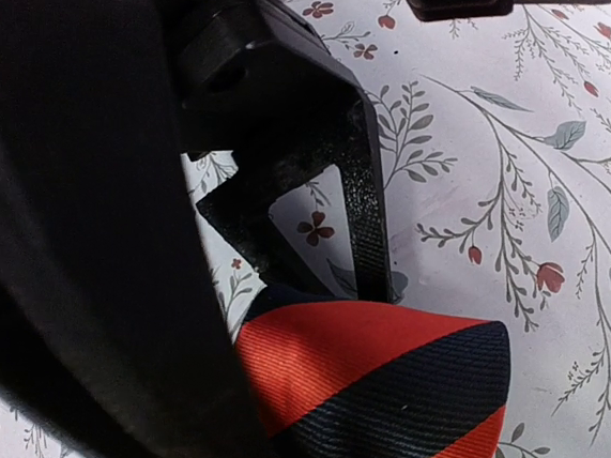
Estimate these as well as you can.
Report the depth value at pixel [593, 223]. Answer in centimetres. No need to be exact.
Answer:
11 cm from the camera.
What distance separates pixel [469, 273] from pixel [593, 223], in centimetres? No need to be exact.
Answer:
6 cm or so.
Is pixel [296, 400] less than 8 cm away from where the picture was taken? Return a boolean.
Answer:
true
